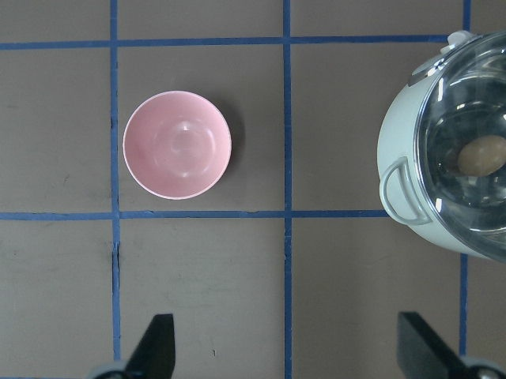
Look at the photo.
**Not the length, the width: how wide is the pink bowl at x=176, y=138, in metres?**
0.134

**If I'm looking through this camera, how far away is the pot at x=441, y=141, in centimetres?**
45.0

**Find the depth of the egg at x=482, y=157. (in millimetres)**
443

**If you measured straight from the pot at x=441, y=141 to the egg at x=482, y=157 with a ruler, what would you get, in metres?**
0.052

